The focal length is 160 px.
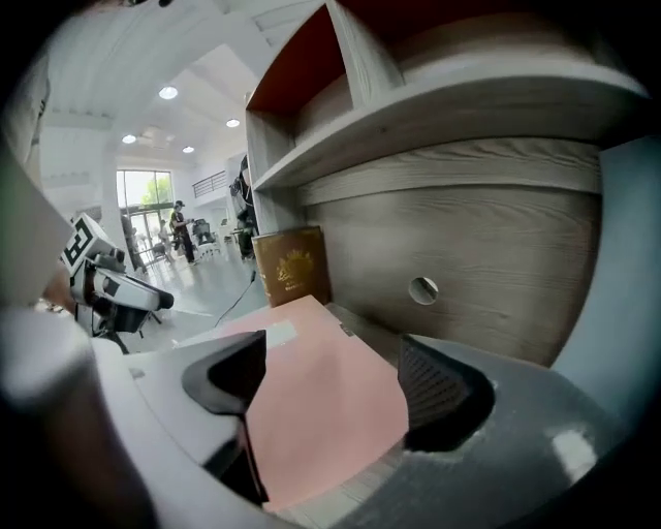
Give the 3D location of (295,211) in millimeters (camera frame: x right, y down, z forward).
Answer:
(-95, -131, 405)

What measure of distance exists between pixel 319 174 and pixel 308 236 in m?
0.15

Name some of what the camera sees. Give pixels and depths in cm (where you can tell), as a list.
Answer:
- pink cover (320, 412)
- brown book (291, 266): 36.2 cm

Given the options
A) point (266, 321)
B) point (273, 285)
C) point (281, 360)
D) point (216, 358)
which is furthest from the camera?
point (273, 285)

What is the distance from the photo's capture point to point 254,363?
6.5cm

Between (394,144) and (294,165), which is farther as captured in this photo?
(294,165)

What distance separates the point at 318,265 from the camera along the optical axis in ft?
1.33

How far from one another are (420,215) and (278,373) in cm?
29.5

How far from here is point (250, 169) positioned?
0.31 metres

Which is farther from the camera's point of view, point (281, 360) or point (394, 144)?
point (281, 360)

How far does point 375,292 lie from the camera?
0.31 meters

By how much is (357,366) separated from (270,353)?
0.13 m

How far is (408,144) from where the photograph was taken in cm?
14.8

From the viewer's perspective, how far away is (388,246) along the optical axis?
0.26m

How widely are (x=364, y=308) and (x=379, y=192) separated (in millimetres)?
247

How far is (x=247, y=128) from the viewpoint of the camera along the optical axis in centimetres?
28.0

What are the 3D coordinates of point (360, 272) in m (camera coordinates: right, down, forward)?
(0.063, 0.026, 0.322)

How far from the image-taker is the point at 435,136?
0.12 m
